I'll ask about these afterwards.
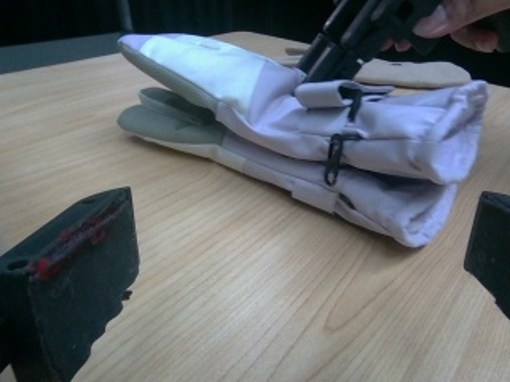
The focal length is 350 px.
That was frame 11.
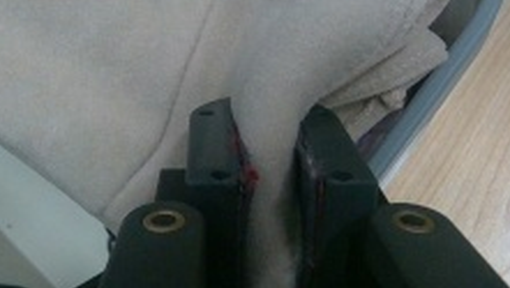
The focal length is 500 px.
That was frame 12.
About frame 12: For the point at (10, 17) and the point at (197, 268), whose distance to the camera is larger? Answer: point at (10, 17)
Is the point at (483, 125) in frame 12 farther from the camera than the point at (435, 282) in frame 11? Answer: Yes.
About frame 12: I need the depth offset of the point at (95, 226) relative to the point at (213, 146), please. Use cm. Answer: 13.5
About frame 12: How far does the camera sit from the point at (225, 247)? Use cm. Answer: 7.9
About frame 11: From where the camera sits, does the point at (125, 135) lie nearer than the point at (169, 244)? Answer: No.
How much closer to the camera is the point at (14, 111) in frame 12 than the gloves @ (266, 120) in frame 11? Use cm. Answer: 9.5
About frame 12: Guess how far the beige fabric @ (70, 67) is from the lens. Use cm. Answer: 11.6
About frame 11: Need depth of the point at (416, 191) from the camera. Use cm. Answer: 17.7
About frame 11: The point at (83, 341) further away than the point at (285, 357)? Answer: No.
